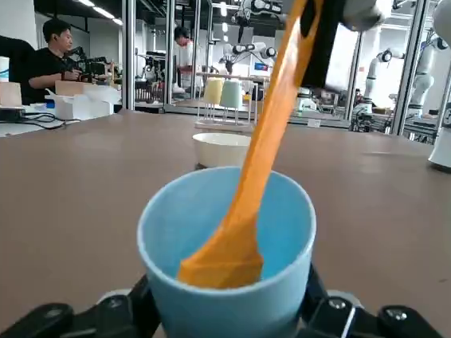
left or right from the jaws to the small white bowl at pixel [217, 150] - left
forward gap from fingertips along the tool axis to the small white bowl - 34.7 cm
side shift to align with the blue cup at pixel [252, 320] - 0.9 cm right
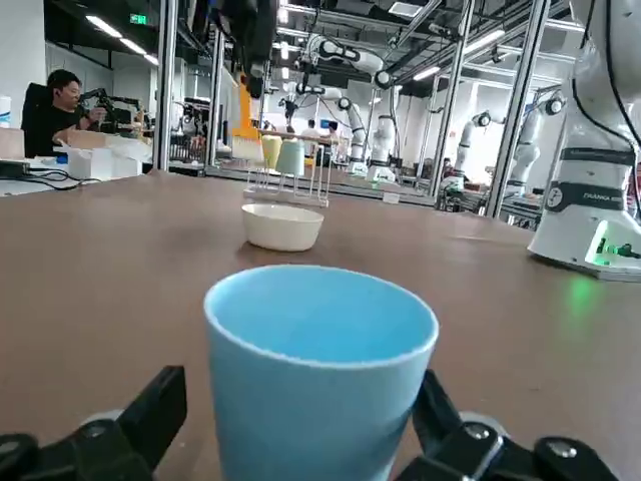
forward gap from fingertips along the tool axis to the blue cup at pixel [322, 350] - 0.7 cm
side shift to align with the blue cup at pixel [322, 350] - 0.8 cm right
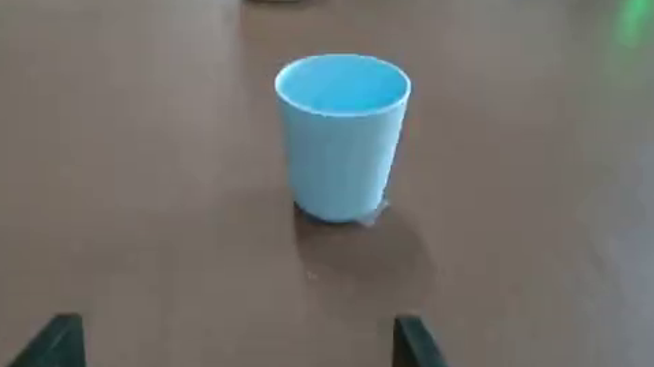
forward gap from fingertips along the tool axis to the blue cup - 18.0 cm
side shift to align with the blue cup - 4.9 cm right
